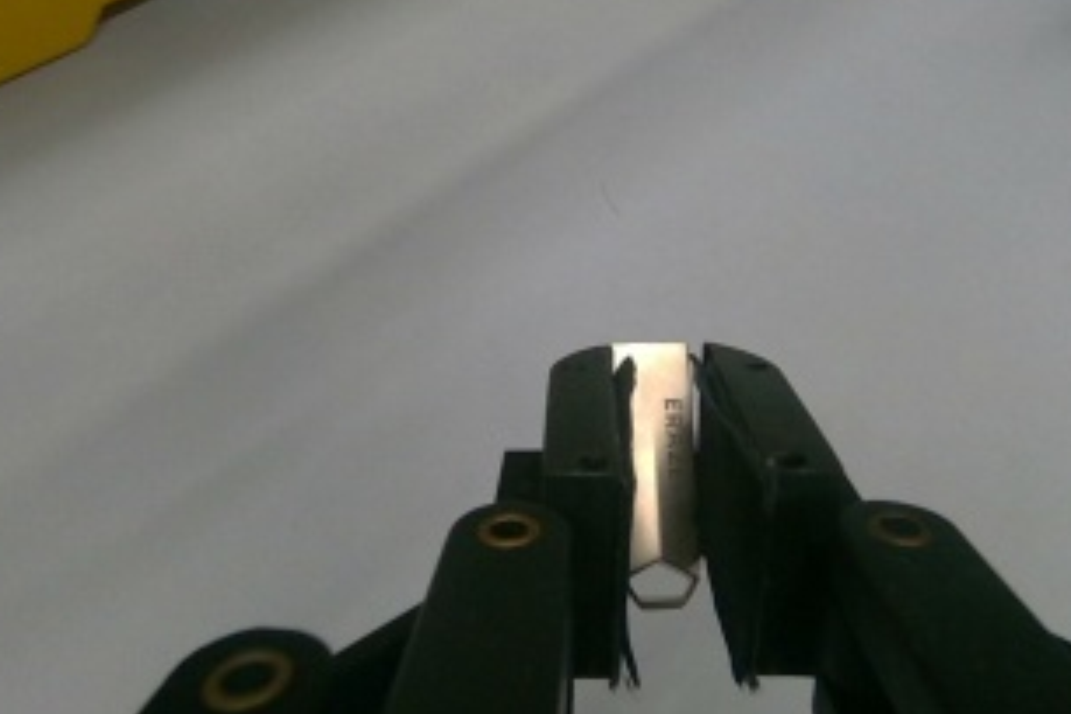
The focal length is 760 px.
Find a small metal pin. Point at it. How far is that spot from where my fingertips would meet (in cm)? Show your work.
Where the fingertips would meet: at (642, 418), depth: about 11.4 cm
Small metal pin: at (663, 544), depth: about 8.7 cm
Ahead = object depth - fingertip depth = 8.7 - 11.4 = -2.7 cm
Right of the fingertips: about 0.0 cm
Down from the fingertips: about 1.3 cm
Total distance = sqrt(ahead^2 + right^2 + down^2) = sqrt((-2.7)^2 + 0.0^2 + 1.3^2) = 3.0 cm
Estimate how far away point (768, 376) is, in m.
0.09
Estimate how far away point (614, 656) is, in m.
0.08
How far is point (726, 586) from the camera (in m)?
0.08
